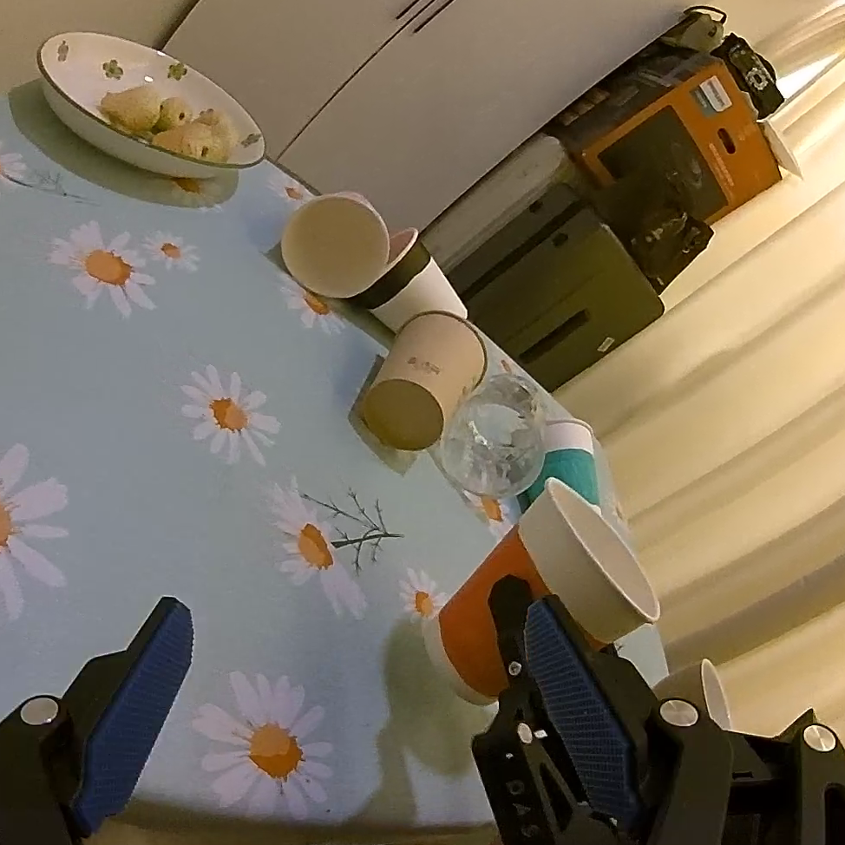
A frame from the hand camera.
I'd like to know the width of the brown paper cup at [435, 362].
5.2cm
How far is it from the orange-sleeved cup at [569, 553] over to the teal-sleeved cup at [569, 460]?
24.3cm
